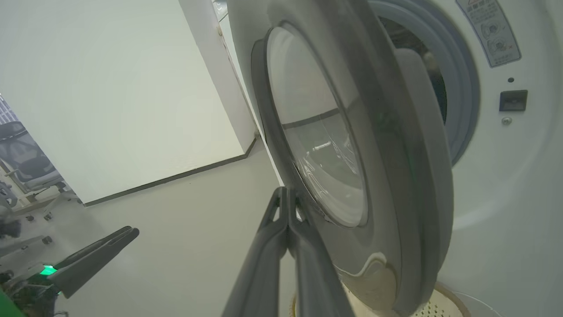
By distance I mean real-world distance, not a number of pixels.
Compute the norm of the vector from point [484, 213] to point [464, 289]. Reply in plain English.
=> The straight-line distance between point [484, 213] and point [464, 289] is 16.7 cm.
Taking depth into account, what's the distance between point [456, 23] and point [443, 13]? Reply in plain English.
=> The straight-line distance between point [456, 23] and point [443, 13] is 1.8 cm.
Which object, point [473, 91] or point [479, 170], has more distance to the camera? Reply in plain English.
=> Comparing how far point [473, 91] and point [479, 170] are from the camera, the farther is point [479, 170].
